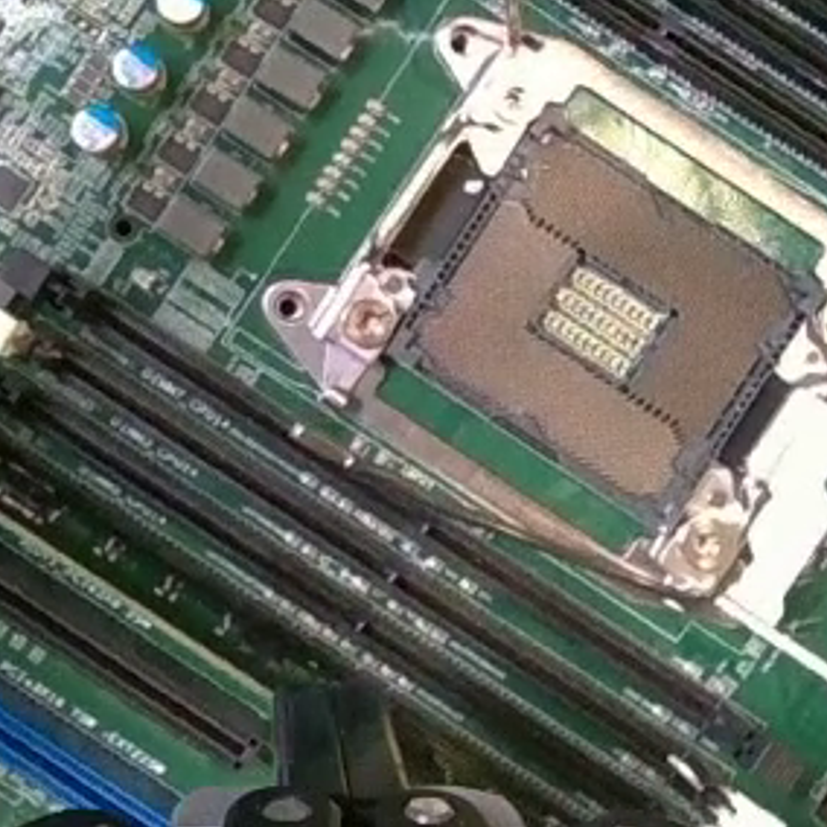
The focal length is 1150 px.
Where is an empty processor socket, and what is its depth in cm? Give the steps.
Location: (583, 313)
Opposite edges: (466, 226), (741, 412)
Size in the image = √((741 - 466)² + (412 - 226)²) = 332 px
Physical size ≈ 5.8 cm
Distance = focal length · physical size / size in the image = 1150 · 5.8 / 332 = 20.1 cm
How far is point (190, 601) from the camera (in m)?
0.202
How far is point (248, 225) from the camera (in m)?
0.204
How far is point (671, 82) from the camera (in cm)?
20.4
